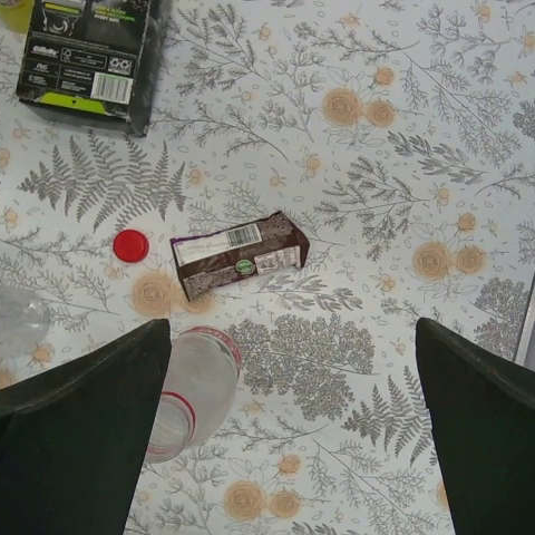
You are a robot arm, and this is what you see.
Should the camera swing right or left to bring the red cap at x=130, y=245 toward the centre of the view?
Left
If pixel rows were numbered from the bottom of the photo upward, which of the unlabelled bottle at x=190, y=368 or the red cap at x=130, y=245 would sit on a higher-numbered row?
The red cap
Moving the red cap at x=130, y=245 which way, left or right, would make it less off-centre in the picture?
Right
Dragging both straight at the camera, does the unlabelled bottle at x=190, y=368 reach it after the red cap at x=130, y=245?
No
